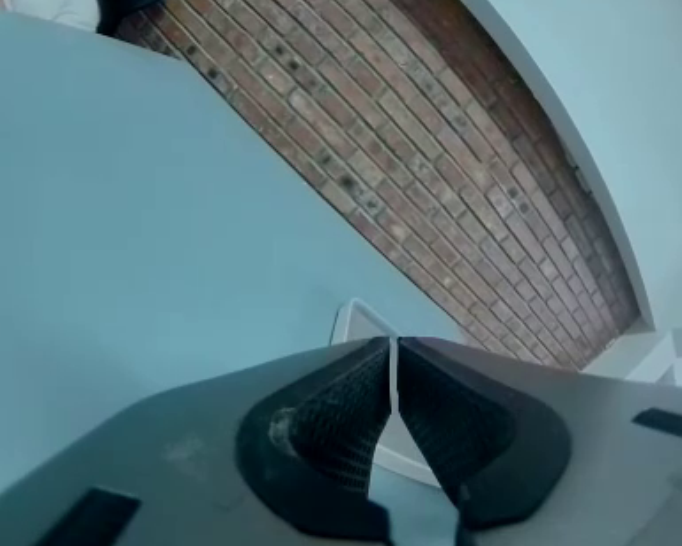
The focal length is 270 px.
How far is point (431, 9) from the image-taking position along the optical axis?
1.534 ft

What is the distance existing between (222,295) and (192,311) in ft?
0.144

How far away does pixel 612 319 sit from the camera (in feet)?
3.085

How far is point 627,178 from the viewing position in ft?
1.668

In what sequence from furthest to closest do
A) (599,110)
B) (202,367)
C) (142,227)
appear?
1. (599,110)
2. (142,227)
3. (202,367)

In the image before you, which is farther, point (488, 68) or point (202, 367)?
point (488, 68)

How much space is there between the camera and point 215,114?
1.779 feet

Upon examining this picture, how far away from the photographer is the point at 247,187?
46.5 cm

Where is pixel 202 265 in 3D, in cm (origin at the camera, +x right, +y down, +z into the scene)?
(-15.2, -0.4, 28.9)

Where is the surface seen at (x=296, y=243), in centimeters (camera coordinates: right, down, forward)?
(-7.9, -5.0, 47.6)

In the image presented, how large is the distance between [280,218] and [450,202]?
51.2 cm

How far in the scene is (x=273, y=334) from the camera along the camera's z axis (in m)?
0.307

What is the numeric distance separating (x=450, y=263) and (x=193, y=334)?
2.520 feet

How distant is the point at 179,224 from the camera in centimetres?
29.5

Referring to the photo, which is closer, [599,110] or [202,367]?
[202,367]

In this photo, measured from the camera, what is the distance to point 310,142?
0.681 meters

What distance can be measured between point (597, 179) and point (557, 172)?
0.448ft

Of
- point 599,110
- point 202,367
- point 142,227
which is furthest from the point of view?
point 599,110

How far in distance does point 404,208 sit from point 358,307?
0.426 m

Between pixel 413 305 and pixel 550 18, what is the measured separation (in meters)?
0.855

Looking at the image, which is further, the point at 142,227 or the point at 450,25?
the point at 450,25

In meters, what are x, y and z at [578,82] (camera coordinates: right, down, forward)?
(0.610, -0.466, 0.407)

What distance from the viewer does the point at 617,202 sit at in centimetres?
55.1
